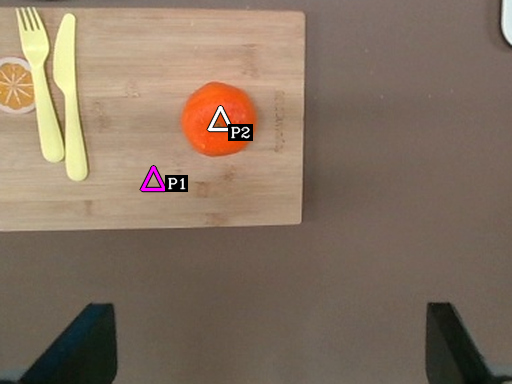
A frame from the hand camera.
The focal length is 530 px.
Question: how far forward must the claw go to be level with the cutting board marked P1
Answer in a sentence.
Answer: It's 15.8 inches.

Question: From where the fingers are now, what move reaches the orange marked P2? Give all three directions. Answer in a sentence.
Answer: I'd say 2.8 inches to the left, 1.2 inches up and 13.4 inches forward.

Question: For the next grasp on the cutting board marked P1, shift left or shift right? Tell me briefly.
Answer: Easy: left.

